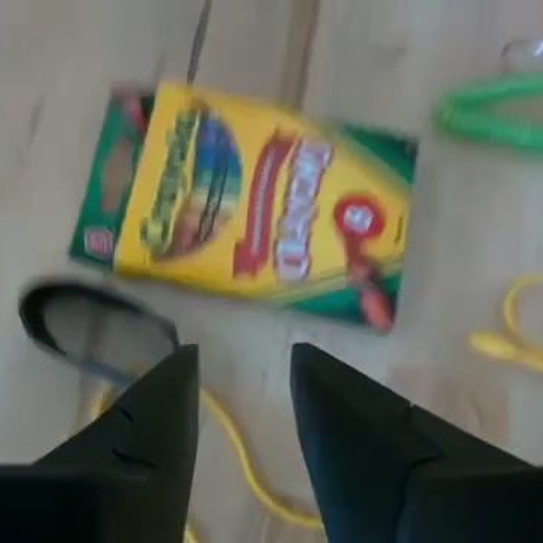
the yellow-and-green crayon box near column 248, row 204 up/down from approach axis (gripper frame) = Up by 2 centimeters.
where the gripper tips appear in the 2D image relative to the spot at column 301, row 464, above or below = Above.
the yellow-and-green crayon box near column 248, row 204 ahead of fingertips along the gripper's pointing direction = 7 centimeters.
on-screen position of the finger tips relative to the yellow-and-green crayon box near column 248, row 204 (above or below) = Below.
